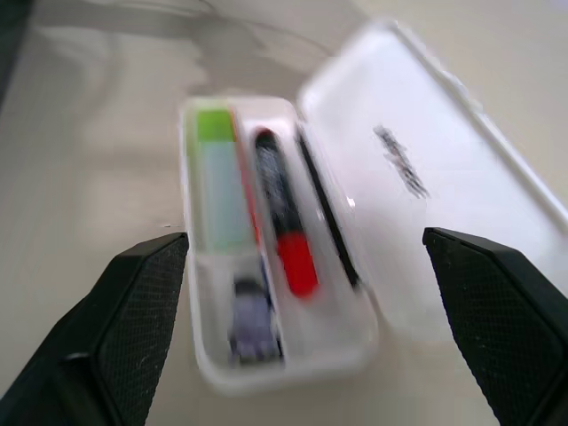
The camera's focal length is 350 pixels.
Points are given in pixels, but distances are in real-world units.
The Euclidean distance from pixel (277, 251) to pixel (264, 334) measures 2 in.
Pixel (277, 251) lies at roughly 8 in from the camera.
Measured from the camera, pixel (216, 312) is 7 in away.
The camera depth at pixel (362, 283) is 8 in.
Pixel (296, 225) sits 8 in from the camera.
In the depth comparison of pixel (264, 334) and pixel (136, 348), the closer one is pixel (136, 348).
In the real scene, pixel (216, 312) and pixel (362, 283) are separated by 3 in, point to point.
